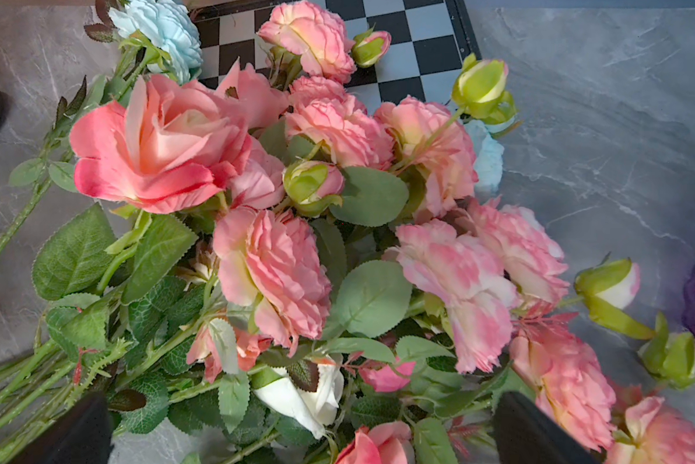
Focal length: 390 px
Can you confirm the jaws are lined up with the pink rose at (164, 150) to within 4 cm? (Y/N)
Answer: N
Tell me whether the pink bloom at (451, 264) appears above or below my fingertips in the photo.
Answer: above
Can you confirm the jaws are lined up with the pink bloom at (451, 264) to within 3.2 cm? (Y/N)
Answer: N
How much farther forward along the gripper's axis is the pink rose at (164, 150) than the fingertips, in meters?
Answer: 0.08 m
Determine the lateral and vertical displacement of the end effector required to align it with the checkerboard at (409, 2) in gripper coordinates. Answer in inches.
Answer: right: 4 in / up: 3 in
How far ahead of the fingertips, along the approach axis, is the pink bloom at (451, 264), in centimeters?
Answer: 9 cm
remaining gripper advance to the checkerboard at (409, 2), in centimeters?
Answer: 34 cm
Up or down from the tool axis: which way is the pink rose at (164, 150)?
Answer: up
